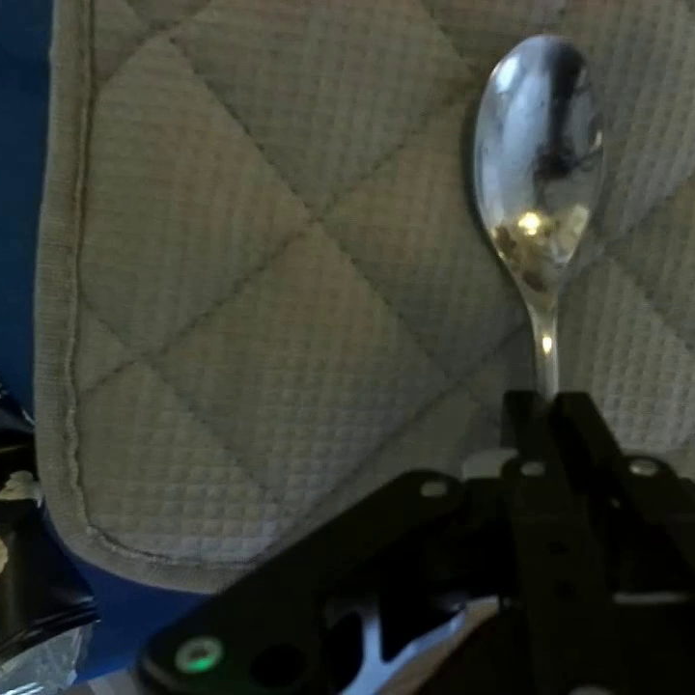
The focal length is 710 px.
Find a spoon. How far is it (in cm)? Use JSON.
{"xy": [537, 165], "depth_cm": 17.0}
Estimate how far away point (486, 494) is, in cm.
12.8
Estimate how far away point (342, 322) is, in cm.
17.0
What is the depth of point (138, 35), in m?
0.161
